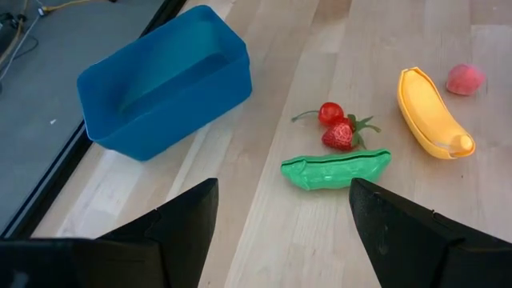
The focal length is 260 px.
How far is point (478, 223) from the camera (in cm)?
19.9
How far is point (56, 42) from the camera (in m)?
2.24
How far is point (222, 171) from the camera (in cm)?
26.8
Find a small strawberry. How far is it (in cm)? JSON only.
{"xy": [342, 138], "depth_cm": 23.8}
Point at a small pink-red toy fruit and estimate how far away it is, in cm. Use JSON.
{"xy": [466, 78], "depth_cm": 24.3}
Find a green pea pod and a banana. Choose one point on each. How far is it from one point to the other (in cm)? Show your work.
Green pea pod: pixel (315, 172), depth: about 22.3 cm
Banana: pixel (442, 135), depth: about 20.7 cm
Offset across the image: about 10.4 cm
Depth offset = 22.3 - 20.7 = 1.6 cm
Straight-line distance = sqrt(offset across the image^2 + depth offset^2) = sqrt(10.4^2 + 1.6^2) = 10.5 cm
